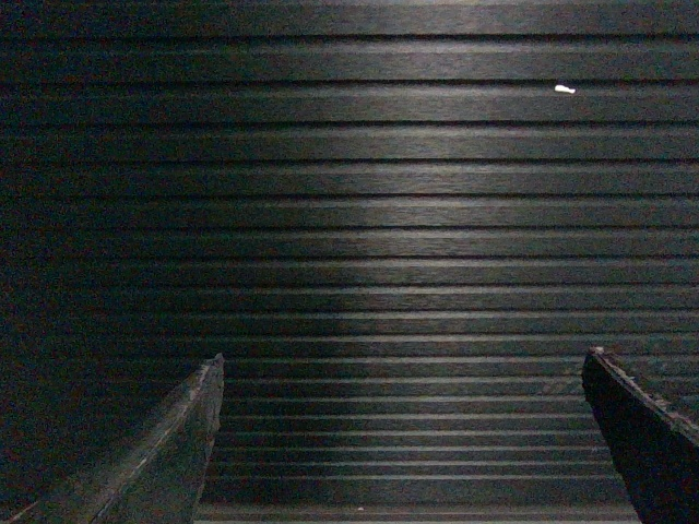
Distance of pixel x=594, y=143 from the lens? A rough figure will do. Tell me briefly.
Depth: 26 centimetres.
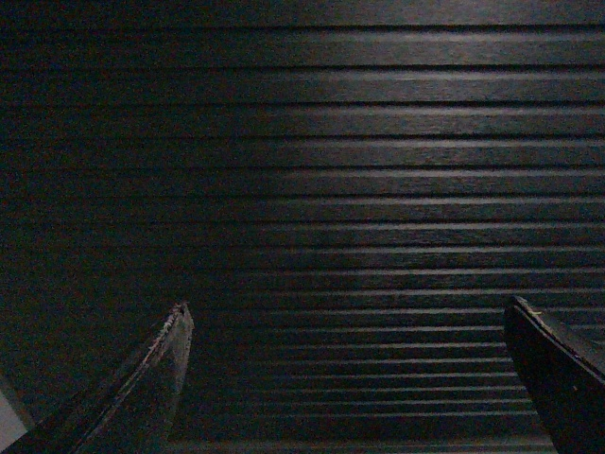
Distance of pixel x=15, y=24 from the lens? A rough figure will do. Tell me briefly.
Depth: 23 centimetres.
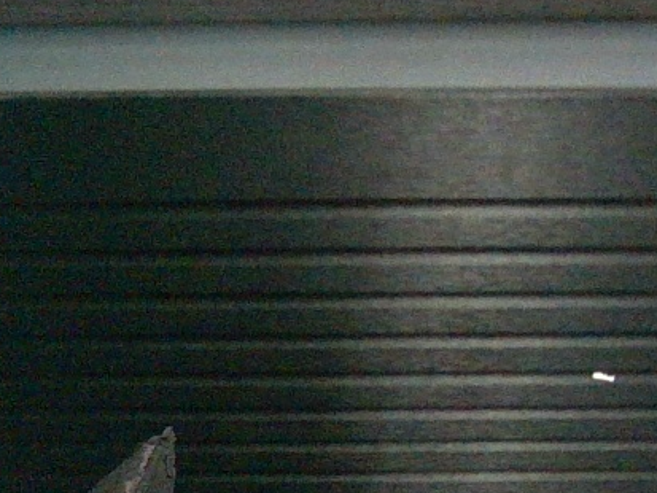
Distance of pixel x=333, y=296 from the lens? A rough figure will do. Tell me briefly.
Depth: 30 centimetres.
